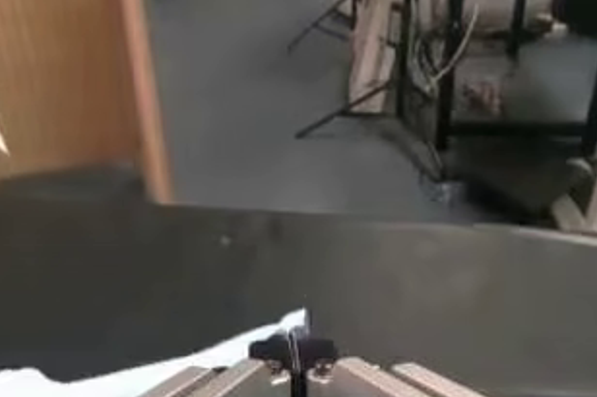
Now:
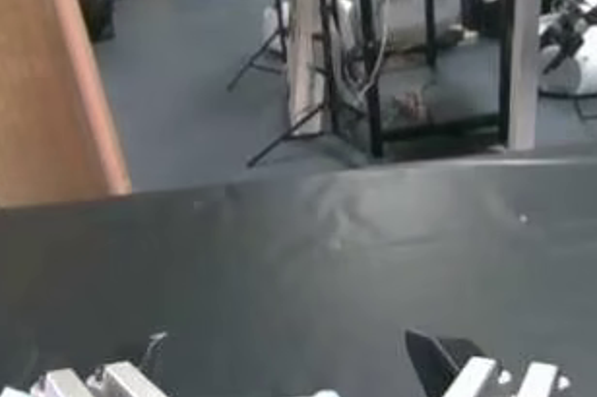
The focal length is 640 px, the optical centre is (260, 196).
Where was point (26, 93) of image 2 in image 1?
[66, 25]
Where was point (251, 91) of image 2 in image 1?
[311, 56]
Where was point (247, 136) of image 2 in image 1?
[300, 103]
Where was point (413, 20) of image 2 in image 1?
[502, 2]
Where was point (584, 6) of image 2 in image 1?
out of view
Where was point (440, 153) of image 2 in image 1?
[512, 158]
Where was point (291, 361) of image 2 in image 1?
out of view
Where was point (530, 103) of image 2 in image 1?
out of view
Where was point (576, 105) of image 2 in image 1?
out of view
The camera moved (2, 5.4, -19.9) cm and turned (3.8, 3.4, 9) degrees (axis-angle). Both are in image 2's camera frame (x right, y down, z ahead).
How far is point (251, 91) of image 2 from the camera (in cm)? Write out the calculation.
Same point in image 1: (311, 56)
Lens distortion: small
Corrected for the turn = (311, 56) rotated by (-3.8, -3.4, -9) degrees = (254, 97)
Shift in y = 97 - 91 = 6 px, too small to triangulate
Depth by eye ~ 334.1 cm
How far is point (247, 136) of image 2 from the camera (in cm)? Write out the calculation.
Same point in image 1: (300, 103)
Lens distortion: small
Corrected for the turn = (300, 103) rotated by (-3.8, -3.4, -9) degrees = (250, 144)
Shift in y = 144 - 136 = 8 px, too small to triangulate
Depth by eye ~ 282.3 cm
